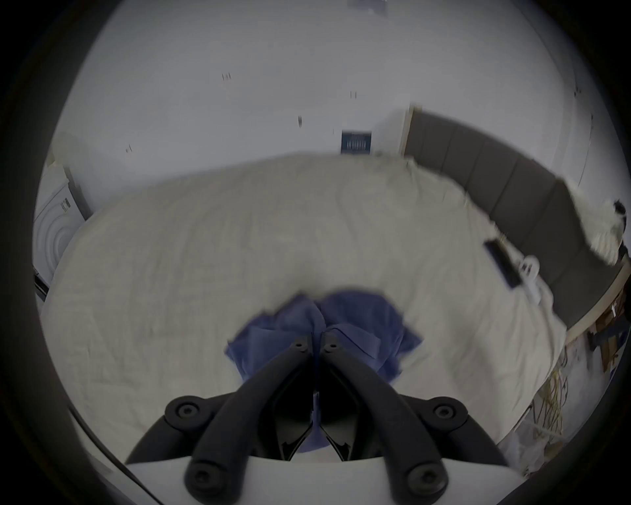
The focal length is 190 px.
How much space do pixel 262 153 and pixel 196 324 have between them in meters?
0.873

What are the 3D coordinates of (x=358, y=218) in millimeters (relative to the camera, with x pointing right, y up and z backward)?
(104, 86, -451)

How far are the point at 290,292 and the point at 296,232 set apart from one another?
0.154 metres

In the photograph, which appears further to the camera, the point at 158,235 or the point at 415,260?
the point at 158,235

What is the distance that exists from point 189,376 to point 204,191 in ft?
1.980

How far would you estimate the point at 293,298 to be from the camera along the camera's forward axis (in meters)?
0.301

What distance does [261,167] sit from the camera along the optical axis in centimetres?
70.2

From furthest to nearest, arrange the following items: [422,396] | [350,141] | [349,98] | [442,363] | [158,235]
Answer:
1. [350,141]
2. [349,98]
3. [158,235]
4. [442,363]
5. [422,396]

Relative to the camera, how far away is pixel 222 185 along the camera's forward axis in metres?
0.600

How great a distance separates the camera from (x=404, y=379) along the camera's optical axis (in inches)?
8.24

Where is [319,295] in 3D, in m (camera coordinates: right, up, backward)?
(0.006, -0.070, -0.306)

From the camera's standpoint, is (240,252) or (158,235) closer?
(240,252)

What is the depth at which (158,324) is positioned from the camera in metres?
0.241

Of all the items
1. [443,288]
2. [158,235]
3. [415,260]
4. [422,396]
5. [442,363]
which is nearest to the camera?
[422,396]

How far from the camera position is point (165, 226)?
0.431 m

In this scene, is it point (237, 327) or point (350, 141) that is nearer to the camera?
point (237, 327)

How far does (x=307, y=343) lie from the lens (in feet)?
0.294

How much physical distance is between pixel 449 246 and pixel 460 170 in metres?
0.425

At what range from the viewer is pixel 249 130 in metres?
0.747

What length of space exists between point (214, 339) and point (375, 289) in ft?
0.924

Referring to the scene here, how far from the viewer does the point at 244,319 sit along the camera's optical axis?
0.887ft

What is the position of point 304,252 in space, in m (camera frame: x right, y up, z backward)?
(-0.023, 0.002, -0.372)

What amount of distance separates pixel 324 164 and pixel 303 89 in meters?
0.420
